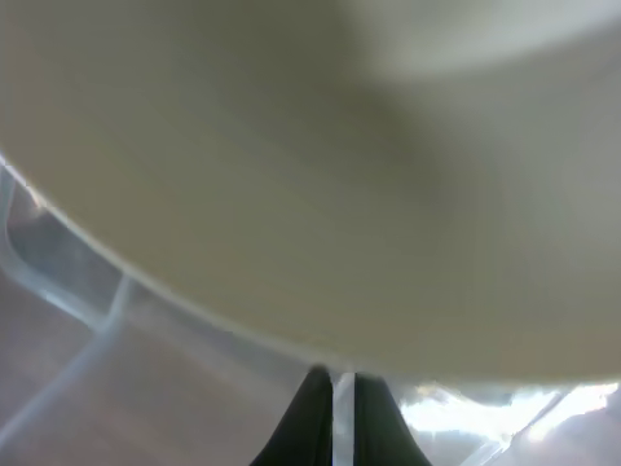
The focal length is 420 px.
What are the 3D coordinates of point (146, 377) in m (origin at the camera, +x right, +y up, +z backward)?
(-0.084, -0.074, -0.220)

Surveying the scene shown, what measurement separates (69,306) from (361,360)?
0.20m

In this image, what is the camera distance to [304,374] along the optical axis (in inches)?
7.53

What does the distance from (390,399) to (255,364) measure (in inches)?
5.27

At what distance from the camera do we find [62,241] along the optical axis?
0.20 meters

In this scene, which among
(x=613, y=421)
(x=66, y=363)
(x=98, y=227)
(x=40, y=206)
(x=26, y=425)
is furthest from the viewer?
(x=26, y=425)

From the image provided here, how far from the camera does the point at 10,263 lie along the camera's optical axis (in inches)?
8.56

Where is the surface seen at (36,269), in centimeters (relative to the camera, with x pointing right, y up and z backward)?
(-13.5, -1.8, -21.4)

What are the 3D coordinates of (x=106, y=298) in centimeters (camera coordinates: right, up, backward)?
(-9.8, -3.2, -20.8)

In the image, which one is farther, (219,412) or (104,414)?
(104,414)

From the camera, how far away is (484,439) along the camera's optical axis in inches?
6.94

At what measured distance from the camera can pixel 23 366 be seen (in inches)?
9.64

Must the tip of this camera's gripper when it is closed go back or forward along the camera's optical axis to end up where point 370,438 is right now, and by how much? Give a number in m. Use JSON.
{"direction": "back", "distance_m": 0.031}

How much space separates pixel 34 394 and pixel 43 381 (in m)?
0.01

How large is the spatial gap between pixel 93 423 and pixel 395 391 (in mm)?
179

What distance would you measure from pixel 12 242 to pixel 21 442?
0.15 metres

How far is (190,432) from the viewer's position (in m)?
0.23

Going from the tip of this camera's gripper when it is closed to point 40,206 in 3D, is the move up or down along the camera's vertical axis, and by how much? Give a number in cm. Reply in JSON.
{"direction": "up", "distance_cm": 4.7}

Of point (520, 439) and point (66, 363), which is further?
point (66, 363)

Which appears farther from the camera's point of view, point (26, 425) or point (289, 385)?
point (26, 425)

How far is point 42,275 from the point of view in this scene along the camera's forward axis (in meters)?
0.21

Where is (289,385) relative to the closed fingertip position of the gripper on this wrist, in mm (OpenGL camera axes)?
(-15, -36, -101)

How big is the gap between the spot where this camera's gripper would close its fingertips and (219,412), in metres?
0.14

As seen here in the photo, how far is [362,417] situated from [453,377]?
1.7cm

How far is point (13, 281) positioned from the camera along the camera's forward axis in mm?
222

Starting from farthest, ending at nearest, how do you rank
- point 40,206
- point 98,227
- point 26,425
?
1. point 26,425
2. point 40,206
3. point 98,227

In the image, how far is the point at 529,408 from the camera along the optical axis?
16.5 cm
